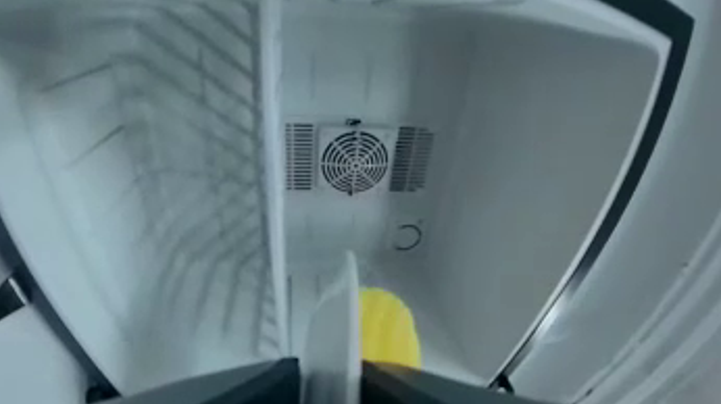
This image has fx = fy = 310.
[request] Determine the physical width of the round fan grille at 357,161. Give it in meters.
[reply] 0.083m
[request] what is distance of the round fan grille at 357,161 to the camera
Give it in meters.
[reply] 0.374m
